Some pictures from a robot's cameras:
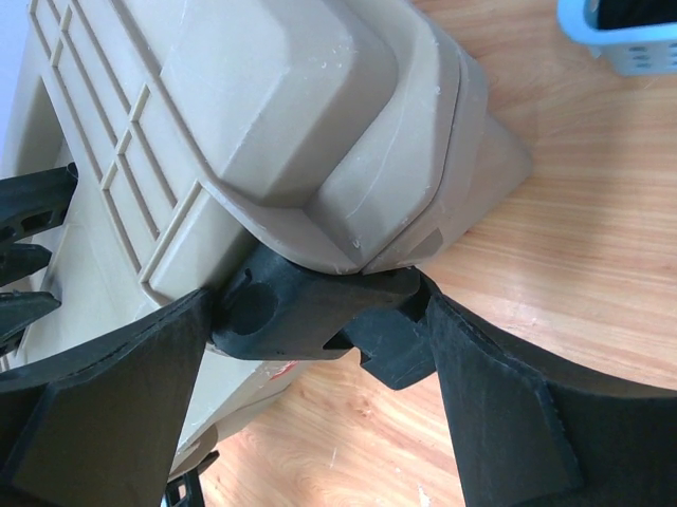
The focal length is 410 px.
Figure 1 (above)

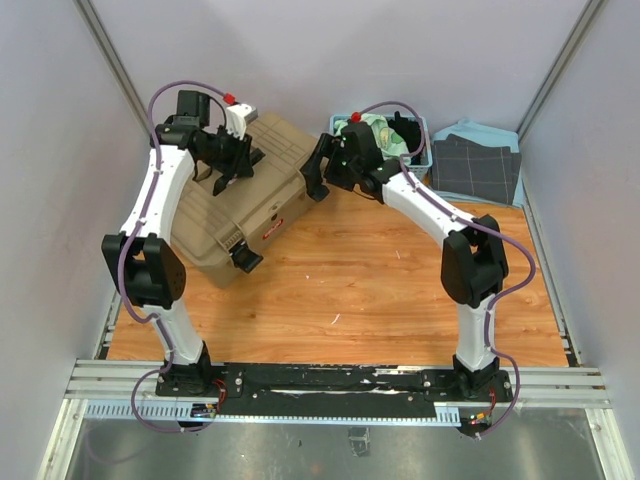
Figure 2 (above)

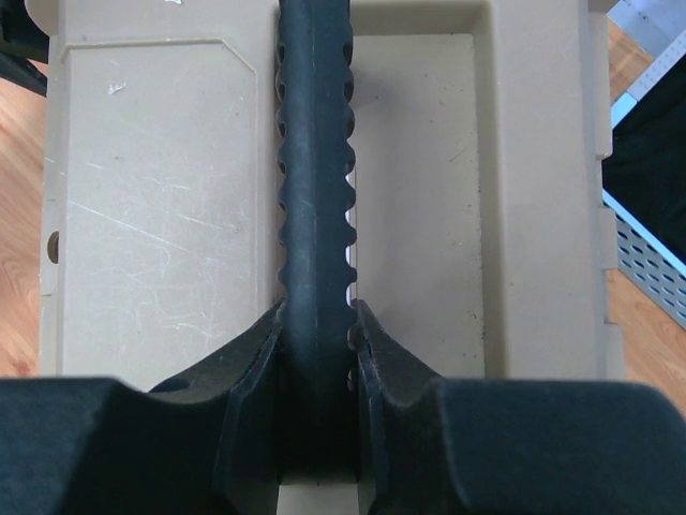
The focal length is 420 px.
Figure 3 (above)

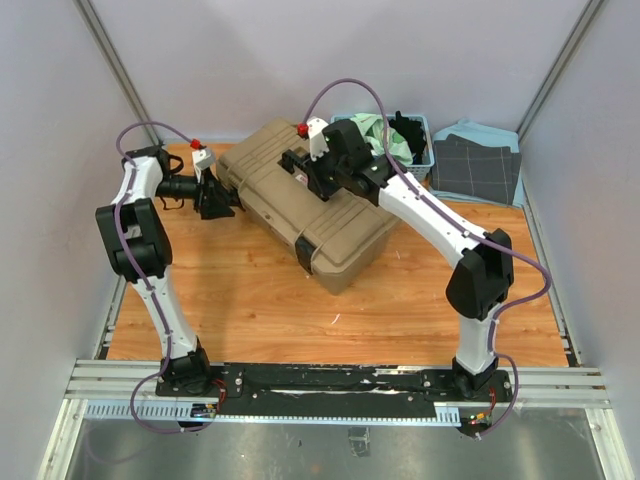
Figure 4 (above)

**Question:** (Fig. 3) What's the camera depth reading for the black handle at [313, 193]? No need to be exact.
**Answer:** 11 centimetres.

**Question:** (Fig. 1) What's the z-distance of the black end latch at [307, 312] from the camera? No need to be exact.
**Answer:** 12 centimetres.

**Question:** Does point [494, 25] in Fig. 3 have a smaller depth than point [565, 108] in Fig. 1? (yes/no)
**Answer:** Yes.

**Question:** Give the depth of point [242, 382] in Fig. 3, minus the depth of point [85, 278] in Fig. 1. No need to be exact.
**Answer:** -12 centimetres.

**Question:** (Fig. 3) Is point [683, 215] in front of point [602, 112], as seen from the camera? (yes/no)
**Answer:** No.

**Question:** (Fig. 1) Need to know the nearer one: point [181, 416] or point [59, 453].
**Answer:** Point [59, 453].

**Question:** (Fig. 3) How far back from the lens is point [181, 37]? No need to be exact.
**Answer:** 16 centimetres.

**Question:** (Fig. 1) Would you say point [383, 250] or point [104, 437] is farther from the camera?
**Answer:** Point [383, 250].

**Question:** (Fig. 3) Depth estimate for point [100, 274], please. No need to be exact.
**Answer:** 16 centimetres.

